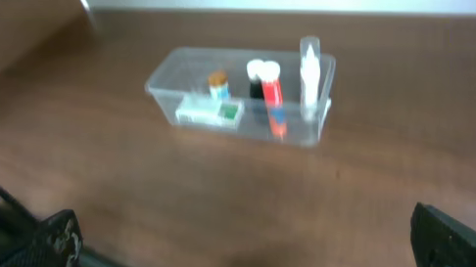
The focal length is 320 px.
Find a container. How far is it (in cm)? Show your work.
Pixel: (178, 80)
Edge pixels: (233, 134), (243, 50)
Apparent size = sqrt((243 - 233)^2 + (134 - 50)^2) = 85 px
True size ≈ 15.9 cm
Depth = focal length * true size / apparent size = 320 * 15.9 / 85 = 59.9 cm
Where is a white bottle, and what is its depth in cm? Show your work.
Pixel: (310, 51)
Edge pixels: (309, 37), (309, 120)
Apparent size = 120 - 37 = 83 px
True size ≈ 12.8 cm
Depth = focal length * true size / apparent size = 320 * 12.8 / 83 = 49.3 cm
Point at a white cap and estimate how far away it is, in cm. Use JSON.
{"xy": [257, 66], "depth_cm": 52.3}
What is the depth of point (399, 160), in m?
0.477
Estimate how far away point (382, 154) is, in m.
0.491
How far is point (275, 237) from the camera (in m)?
0.432
